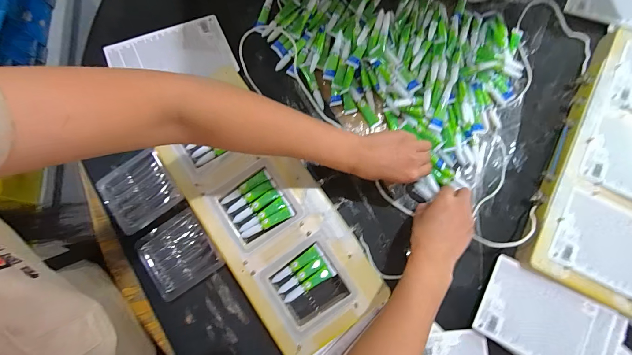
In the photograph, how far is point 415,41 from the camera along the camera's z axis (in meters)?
0.488

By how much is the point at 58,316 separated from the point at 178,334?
0.840 ft

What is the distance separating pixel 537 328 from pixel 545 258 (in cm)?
9.9

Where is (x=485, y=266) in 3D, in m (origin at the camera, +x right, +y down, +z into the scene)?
(0.261, 0.137, 0.464)

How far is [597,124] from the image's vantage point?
46.1 cm

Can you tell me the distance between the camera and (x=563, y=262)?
0.428 m

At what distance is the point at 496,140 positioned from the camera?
49.2 centimetres

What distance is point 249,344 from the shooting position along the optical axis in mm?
446

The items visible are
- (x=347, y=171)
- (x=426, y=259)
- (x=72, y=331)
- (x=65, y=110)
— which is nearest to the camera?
(x=65, y=110)

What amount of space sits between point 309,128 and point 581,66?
0.505m

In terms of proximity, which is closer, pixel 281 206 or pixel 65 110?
pixel 65 110

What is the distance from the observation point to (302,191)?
0.446m

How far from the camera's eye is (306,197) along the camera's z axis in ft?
1.452

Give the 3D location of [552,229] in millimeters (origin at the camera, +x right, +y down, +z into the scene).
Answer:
(345, 76, 441)

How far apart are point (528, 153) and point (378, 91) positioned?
0.873 ft

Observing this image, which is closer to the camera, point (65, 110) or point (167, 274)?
point (65, 110)

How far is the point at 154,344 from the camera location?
18.16 inches

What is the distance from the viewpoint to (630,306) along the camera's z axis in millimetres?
419

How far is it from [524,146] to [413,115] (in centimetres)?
19.4

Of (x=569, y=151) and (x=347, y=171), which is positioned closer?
(x=347, y=171)

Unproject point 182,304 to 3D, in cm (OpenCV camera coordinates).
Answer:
(-20.1, 19.1, 45.5)

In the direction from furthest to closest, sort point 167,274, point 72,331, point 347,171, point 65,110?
point 167,274 > point 347,171 > point 72,331 > point 65,110

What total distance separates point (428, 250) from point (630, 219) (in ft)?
1.058
